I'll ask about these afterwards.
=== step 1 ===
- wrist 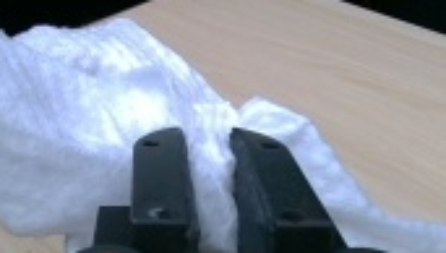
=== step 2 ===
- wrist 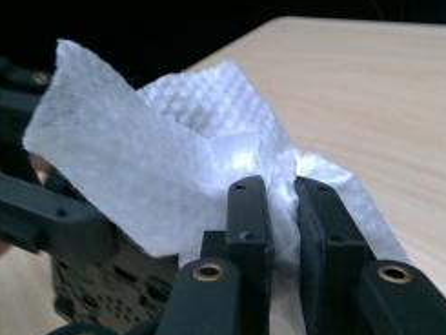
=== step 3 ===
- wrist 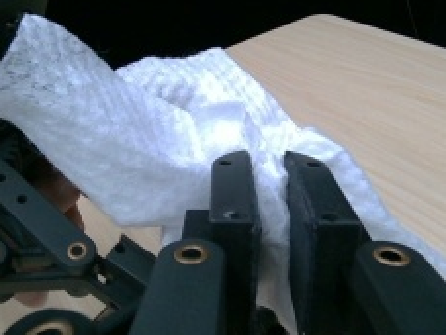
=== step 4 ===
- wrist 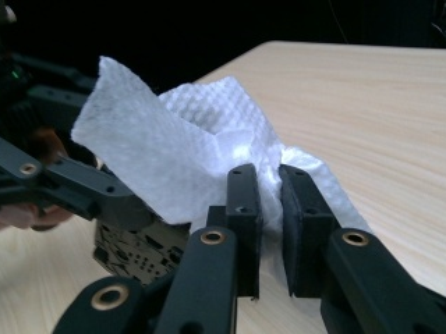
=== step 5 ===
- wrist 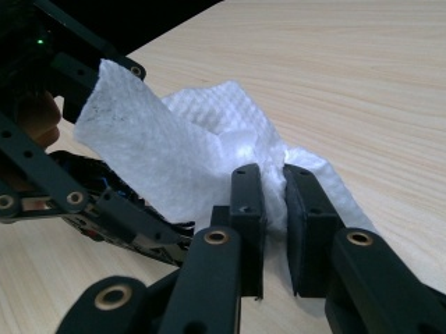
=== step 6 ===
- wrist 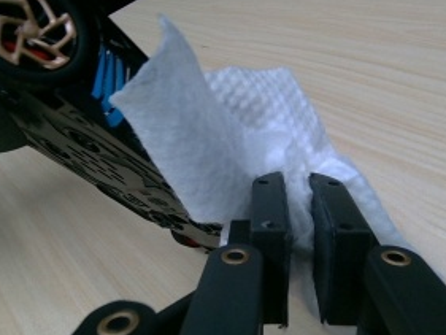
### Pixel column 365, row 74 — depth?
0.235 m.

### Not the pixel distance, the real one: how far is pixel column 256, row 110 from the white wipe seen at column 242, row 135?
0.015 m.

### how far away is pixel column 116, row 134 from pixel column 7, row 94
0.027 m.

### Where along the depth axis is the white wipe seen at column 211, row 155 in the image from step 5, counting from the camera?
0.100 m.

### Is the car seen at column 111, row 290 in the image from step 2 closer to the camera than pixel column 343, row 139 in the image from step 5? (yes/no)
Yes.

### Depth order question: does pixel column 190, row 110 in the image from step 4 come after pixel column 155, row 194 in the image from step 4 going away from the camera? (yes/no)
Yes.

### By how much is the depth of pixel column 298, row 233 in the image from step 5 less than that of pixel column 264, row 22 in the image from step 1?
0.455 m.

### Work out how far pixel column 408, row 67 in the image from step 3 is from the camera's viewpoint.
0.453 m.

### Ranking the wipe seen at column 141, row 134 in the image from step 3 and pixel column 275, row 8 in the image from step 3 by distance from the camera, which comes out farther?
Pixel column 275, row 8 in the image from step 3.

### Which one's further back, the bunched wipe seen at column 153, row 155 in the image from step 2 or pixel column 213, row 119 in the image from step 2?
Pixel column 213, row 119 in the image from step 2.

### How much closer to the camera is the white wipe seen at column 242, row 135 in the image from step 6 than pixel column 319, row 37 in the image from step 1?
0.395 m.

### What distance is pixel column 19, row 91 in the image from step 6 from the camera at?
0.090 m.

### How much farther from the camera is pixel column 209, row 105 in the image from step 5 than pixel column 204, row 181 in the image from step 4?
0.029 m.

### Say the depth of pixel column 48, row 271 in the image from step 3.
0.116 m.

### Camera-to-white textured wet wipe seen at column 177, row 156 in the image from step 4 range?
0.090 m.

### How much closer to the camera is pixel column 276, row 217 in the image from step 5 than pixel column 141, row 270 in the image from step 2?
0.042 m.

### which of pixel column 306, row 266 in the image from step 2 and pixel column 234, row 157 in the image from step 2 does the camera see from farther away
Pixel column 234, row 157 in the image from step 2.

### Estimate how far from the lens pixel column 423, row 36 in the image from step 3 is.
1.402 m.

